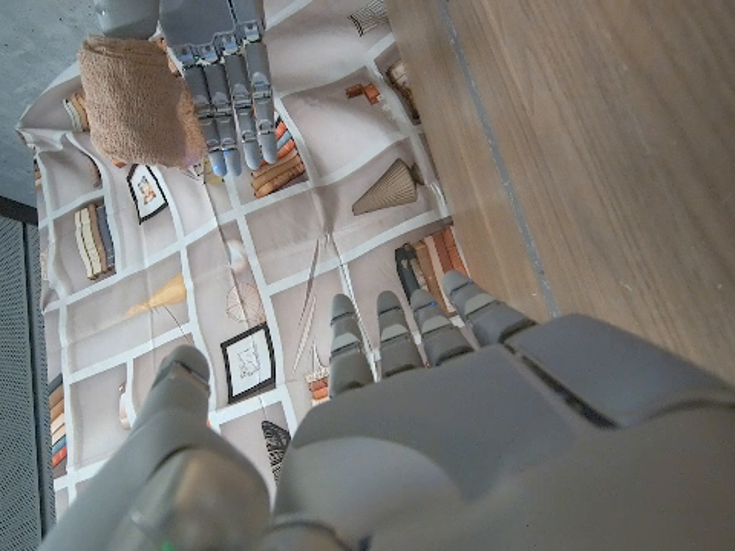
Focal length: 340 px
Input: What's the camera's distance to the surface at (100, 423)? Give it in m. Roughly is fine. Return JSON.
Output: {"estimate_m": 0.62}
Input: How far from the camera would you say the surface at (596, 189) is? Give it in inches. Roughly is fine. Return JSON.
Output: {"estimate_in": 8}
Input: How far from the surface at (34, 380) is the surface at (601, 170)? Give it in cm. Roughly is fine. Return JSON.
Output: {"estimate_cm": 175}
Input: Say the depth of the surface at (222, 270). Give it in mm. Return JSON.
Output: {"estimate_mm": 625}
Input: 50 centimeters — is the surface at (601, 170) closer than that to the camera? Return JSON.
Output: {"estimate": true}
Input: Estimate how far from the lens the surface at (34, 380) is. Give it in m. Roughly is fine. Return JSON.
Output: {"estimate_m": 1.19}
